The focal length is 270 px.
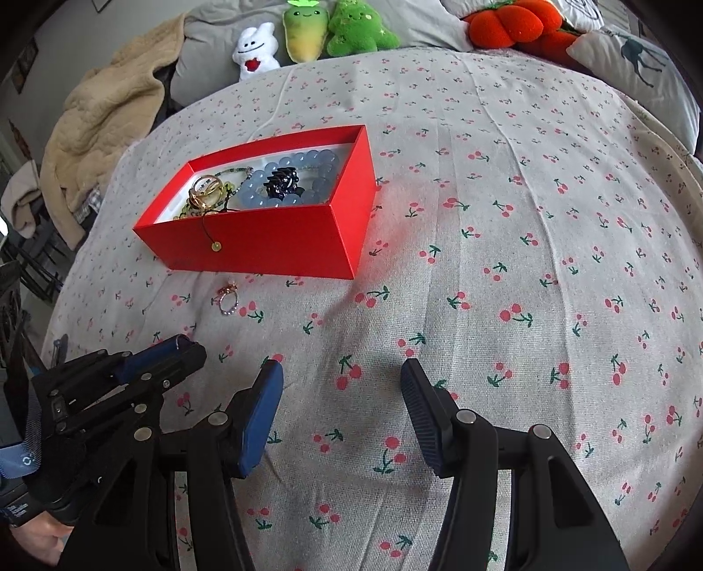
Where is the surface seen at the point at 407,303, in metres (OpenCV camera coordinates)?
(0.033, 0.003, 0.139)

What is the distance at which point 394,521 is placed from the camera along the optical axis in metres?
0.081

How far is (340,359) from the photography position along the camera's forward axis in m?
0.135

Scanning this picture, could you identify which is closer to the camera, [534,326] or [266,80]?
[534,326]

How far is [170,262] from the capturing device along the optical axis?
203mm

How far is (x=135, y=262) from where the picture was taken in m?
0.232

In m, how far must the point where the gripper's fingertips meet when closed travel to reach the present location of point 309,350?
0.026

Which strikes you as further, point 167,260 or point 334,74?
point 334,74

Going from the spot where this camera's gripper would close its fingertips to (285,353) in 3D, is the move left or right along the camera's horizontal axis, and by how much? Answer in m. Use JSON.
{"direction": "left", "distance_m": 0.034}

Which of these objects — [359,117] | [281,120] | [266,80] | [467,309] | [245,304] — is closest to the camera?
[467,309]

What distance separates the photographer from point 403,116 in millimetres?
240

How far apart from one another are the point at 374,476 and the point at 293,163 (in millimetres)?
199

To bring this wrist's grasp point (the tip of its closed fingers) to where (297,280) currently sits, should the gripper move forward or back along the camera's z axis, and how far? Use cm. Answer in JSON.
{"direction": "forward", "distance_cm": 4.1}

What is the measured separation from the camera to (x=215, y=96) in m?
0.396

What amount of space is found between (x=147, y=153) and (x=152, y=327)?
562 mm

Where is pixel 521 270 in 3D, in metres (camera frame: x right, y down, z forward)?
(0.103, -0.015, 0.132)

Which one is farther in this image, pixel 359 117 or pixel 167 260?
pixel 359 117

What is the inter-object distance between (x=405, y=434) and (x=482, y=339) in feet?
0.193

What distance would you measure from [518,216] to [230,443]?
20.0 centimetres

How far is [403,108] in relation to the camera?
0.264 meters

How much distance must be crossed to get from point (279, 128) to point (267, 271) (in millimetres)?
226

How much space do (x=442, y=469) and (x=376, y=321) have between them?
85 mm

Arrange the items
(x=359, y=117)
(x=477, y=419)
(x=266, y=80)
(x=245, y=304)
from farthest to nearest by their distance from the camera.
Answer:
(x=266, y=80), (x=359, y=117), (x=245, y=304), (x=477, y=419)

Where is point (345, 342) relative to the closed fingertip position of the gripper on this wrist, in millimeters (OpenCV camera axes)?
(-1, -13, 10)

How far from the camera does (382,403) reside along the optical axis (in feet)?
0.383

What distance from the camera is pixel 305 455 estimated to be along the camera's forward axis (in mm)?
107

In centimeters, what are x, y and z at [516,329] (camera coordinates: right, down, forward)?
(8.8, 1.6, 11.6)
